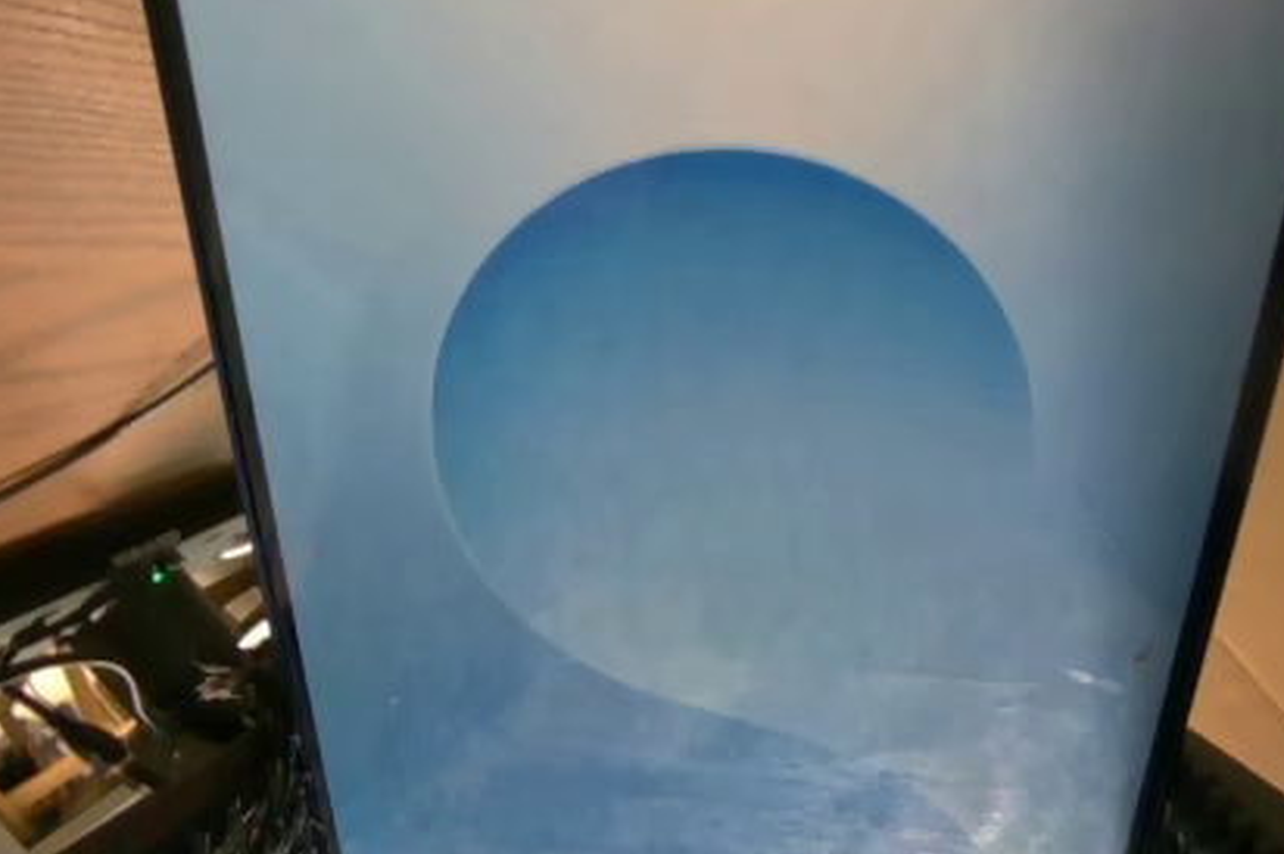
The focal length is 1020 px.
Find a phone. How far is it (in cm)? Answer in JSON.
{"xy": [752, 182], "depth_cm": 7.2}
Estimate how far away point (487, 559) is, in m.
0.082
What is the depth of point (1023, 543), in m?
0.080
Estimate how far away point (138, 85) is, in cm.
25.5
